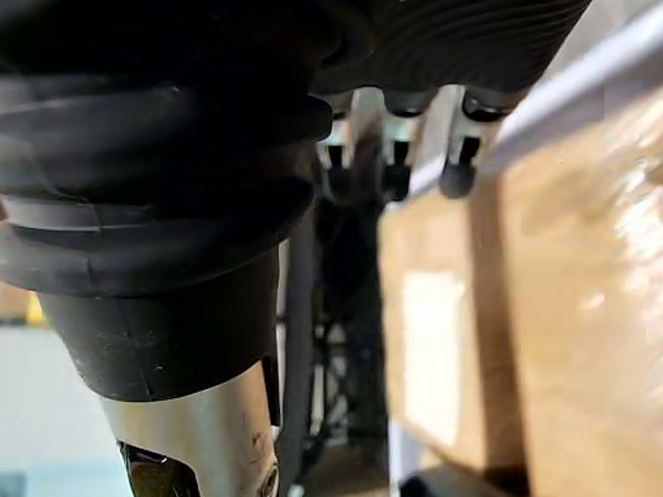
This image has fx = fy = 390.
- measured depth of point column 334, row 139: 13.7 centimeters
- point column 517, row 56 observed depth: 8.4 centimeters
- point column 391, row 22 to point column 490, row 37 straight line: 2.2 centimeters
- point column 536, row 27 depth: 7.6 centimeters
